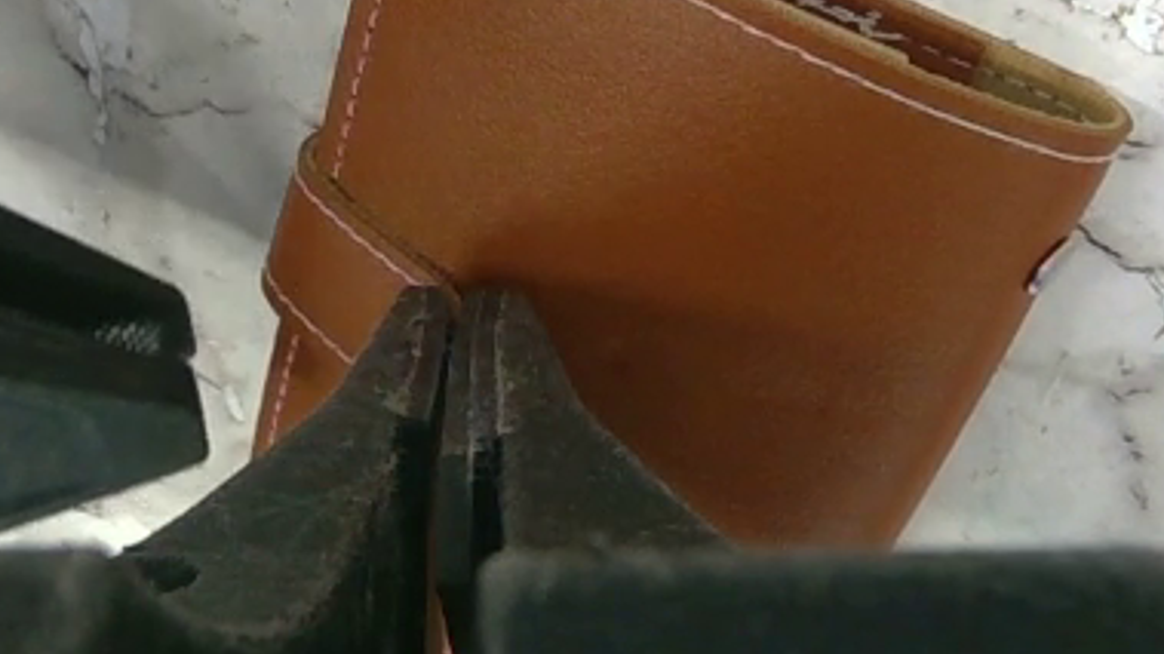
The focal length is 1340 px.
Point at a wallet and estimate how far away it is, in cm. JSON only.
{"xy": [655, 130], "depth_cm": 13.6}
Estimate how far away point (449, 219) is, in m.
0.152
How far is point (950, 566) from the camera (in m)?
0.034
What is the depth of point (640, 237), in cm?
14.1
